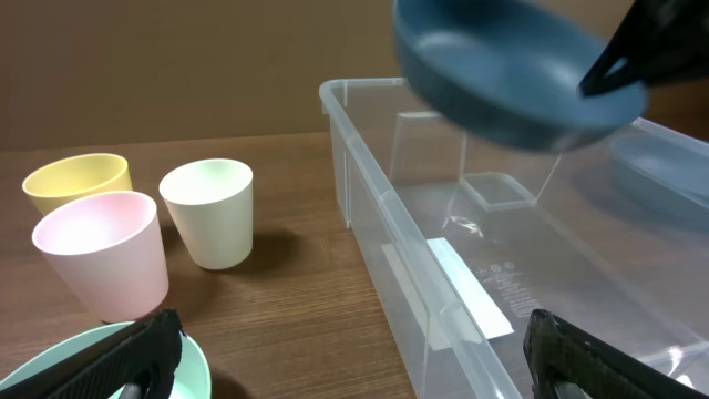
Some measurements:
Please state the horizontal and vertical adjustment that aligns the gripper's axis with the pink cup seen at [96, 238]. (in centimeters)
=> Left: 20.4 cm, then down: 8.0 cm.
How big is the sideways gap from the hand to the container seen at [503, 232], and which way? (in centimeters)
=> Right: 16.3 cm.
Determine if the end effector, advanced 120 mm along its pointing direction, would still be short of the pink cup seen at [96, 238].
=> Yes.
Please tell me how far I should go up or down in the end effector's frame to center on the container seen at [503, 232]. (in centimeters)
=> Down: 13.2 cm.
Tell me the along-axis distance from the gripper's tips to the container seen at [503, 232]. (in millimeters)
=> Around 267 mm.
